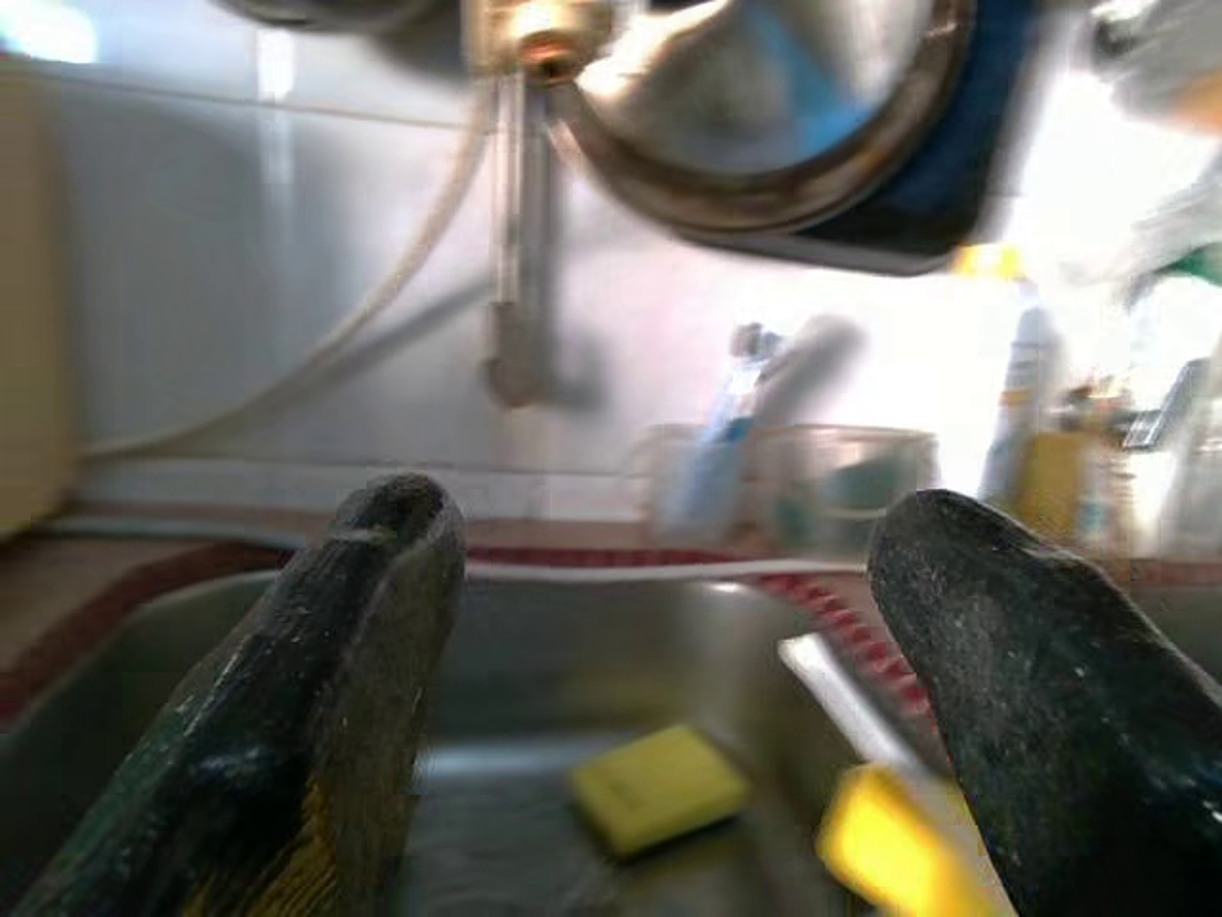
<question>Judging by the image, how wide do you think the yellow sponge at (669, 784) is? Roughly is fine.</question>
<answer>approx. 70 millimeters</answer>
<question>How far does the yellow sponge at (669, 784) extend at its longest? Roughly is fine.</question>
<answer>approx. 102 millimeters</answer>
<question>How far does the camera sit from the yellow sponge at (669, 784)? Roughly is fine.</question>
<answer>approx. 495 millimeters</answer>
